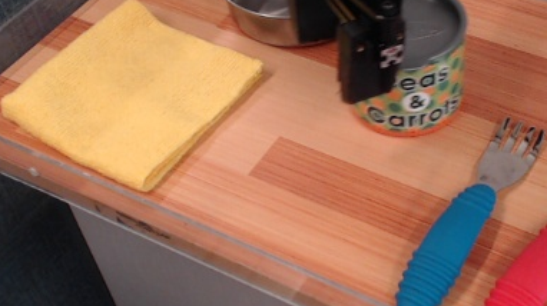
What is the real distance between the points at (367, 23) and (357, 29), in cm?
0.5
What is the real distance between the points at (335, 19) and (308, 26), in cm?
1.6
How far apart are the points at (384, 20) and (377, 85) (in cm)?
5.4
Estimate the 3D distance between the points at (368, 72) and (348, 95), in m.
0.01
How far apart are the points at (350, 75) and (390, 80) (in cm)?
2.8
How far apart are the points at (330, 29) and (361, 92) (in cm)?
5.9
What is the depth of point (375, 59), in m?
0.40
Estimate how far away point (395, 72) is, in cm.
41.6
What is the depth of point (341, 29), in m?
0.39
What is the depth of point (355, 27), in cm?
38.8
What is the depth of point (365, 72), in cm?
41.5
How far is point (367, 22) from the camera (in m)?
0.39
